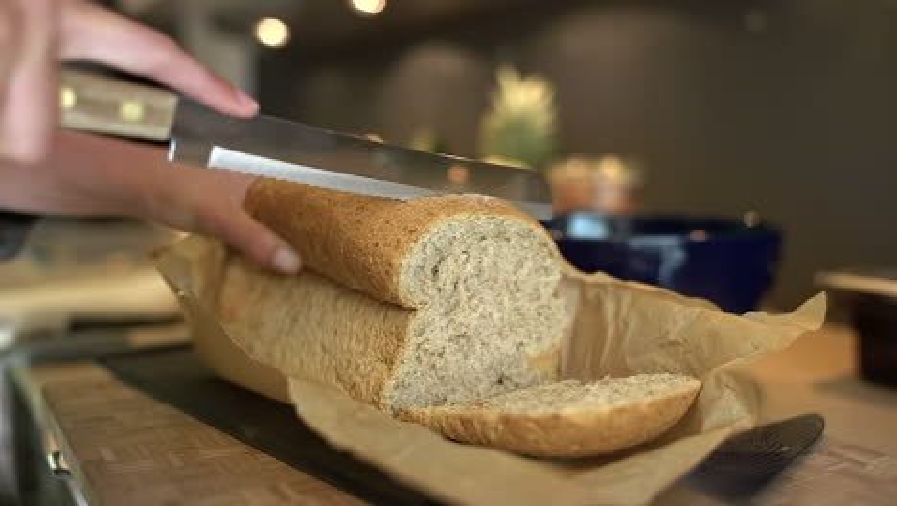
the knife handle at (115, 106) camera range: 0.89 metres
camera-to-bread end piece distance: 0.56 metres
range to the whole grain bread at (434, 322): 0.64 metres
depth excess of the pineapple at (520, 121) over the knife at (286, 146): 0.85 metres
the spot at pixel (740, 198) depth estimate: 1.22 metres
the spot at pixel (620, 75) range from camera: 1.44 metres
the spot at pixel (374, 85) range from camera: 1.78 metres
